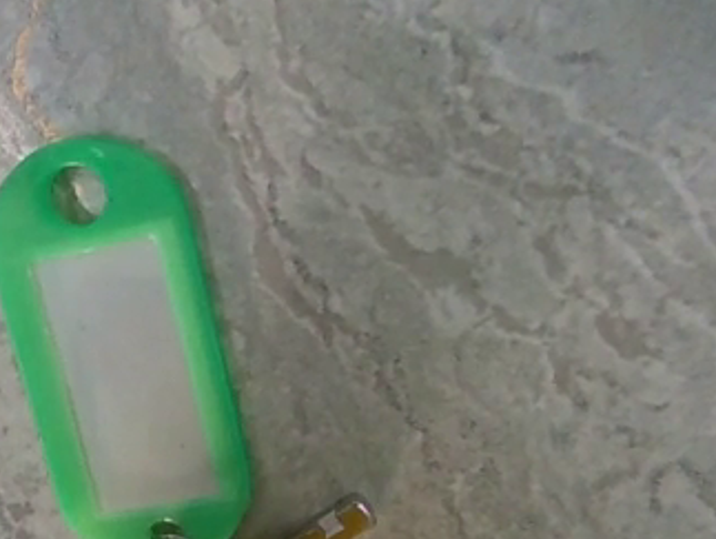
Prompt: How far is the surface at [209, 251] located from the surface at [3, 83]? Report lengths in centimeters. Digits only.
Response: 2.8

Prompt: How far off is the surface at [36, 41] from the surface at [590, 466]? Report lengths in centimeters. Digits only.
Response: 7.2

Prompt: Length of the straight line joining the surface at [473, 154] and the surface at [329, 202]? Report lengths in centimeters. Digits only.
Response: 1.5

